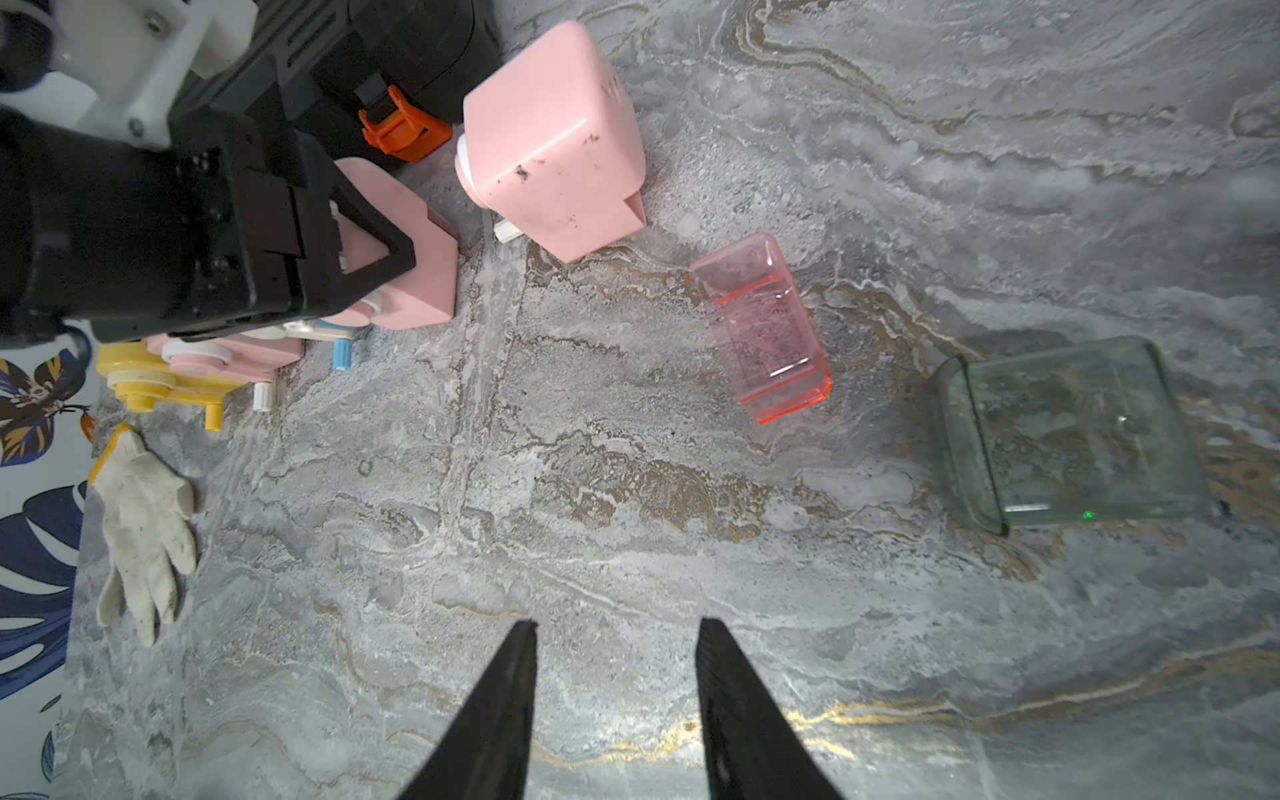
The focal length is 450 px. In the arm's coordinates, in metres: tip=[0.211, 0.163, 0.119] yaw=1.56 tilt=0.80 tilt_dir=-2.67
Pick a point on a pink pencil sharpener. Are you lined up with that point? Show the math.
Pink pencil sharpener: at (549, 162)
Where the gripper would land if lowered straight down: (735, 575)
Error right in the image ≈ -0.050 m
Error up in the image ≈ 0.151 m
Image right, in the arm's axes = (cos(yaw), sin(yaw)) = (cos(1.56), sin(1.56)) = (0.011, 1.000)
Image up, in the arm's axes = (-sin(yaw), cos(yaw)) = (-1.000, 0.011)
Move = error right × image right + error up × image up = -0.050 × (0.011, 1.000) + 0.151 × (-1.000, 0.011) = (-0.152, -0.048) m
New position = tip + move = (0.211, 0.163) + (-0.152, -0.048) = (0.059, 0.115) m
Length of the move = √((-0.152)² + (-0.048)²) = 0.159 m
Lined up (within 0.02 m)? 0.159 ≥ 0.02, so no
